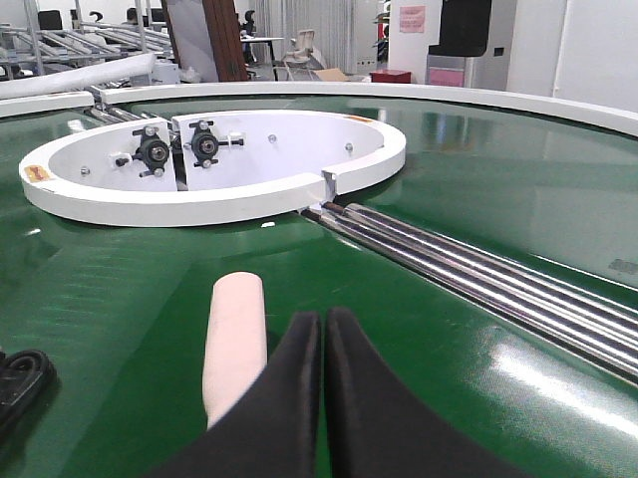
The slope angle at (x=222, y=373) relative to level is 14 degrees.
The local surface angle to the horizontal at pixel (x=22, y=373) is 17 degrees.
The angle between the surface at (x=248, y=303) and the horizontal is 6 degrees.
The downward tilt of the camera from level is 25 degrees.
